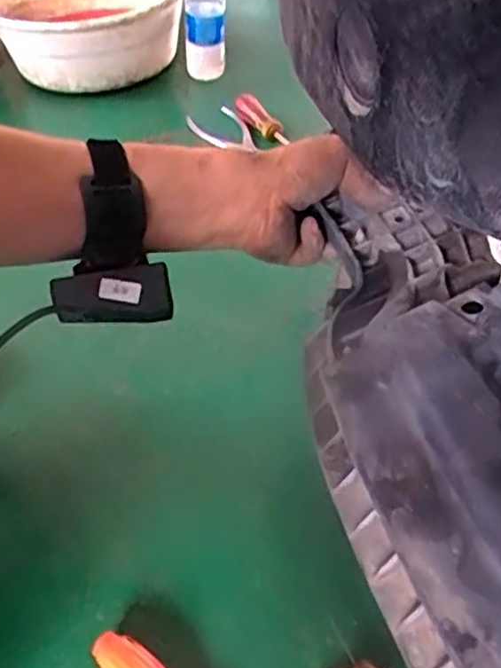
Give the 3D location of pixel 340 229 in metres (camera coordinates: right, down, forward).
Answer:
(0.064, -0.074, 0.490)

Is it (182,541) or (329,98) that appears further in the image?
(182,541)

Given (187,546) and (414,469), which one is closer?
(414,469)

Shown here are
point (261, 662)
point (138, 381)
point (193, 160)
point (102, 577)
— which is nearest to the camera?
point (193, 160)

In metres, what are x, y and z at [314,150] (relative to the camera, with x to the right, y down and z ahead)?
(0.042, -0.120, 0.454)

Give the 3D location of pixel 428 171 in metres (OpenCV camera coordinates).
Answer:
(0.041, -0.038, 0.161)

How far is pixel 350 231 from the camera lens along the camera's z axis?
49.3 cm

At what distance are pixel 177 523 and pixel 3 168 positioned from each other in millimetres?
318

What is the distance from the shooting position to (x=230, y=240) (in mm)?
447

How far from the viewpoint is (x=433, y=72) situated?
0.488 ft

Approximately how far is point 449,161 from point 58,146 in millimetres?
299

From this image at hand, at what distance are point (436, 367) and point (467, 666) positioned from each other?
0.490 ft

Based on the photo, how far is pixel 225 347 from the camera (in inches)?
26.54

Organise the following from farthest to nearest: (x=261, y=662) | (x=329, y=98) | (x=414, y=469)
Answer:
(x=261, y=662) > (x=414, y=469) > (x=329, y=98)

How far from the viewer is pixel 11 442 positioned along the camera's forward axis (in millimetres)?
632

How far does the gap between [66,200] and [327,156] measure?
17.0 cm

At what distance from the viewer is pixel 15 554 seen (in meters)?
0.554

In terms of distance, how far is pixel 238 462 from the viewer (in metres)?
0.604

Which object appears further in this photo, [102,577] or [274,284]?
[274,284]

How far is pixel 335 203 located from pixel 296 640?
0.317 meters

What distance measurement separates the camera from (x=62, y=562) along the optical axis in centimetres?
55.0

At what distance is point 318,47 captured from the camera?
187mm

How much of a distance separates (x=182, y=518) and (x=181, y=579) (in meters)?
0.053
